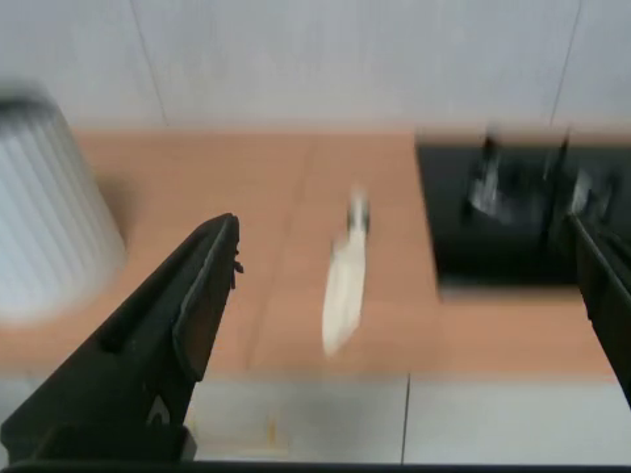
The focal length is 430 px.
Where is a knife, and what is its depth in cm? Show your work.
Location: (343, 273)
Endpoints: (329, 270), (364, 275)
Apparent span = sqrt((364 - 329)^2 + (275 - 270)^2) = 35 px
Actual span ≈ 3.9 cm
Distance from the camera = focal length * actual span / apparent span = 430 * 3.9 / 35 = 47.9 cm
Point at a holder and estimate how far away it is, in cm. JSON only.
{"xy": [24, 209], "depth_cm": 39.8}
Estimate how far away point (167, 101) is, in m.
0.841
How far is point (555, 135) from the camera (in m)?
0.817
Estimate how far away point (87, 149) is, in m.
0.723
